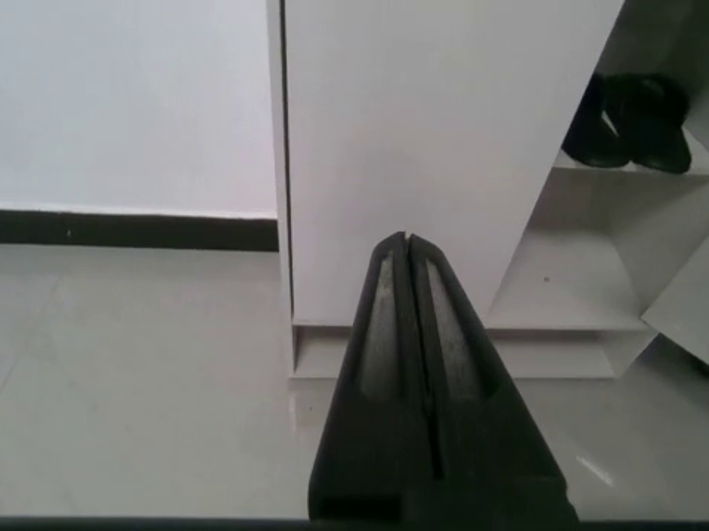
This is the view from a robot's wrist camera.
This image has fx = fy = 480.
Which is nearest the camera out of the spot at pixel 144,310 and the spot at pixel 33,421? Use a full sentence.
In the depth comparison of the spot at pixel 144,310 and the spot at pixel 33,421, the closer one is the spot at pixel 33,421.

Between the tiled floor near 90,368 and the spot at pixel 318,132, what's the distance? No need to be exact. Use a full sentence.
The estimated distance from the spot at pixel 318,132 to the tiled floor near 90,368 is 54 cm.

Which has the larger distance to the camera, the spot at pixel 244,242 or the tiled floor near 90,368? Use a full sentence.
Comparing the tiled floor near 90,368 and the spot at pixel 244,242, the more distant object is the spot at pixel 244,242.

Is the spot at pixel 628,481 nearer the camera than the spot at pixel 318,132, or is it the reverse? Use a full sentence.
Comparing the spot at pixel 628,481 with the spot at pixel 318,132, the nearer to the camera is the spot at pixel 318,132.

